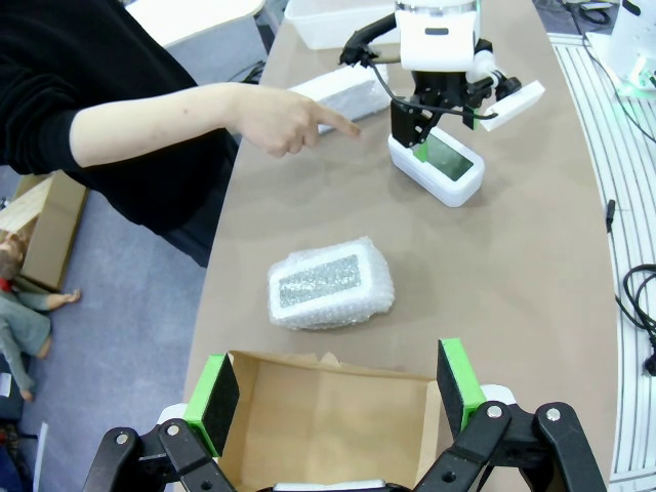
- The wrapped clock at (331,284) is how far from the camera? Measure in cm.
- Its depth is about 43.5 cm.
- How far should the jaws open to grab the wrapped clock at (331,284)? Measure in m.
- About 0.097 m.
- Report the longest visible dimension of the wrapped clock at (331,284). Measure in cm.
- Roughly 15.2 cm at its longest.
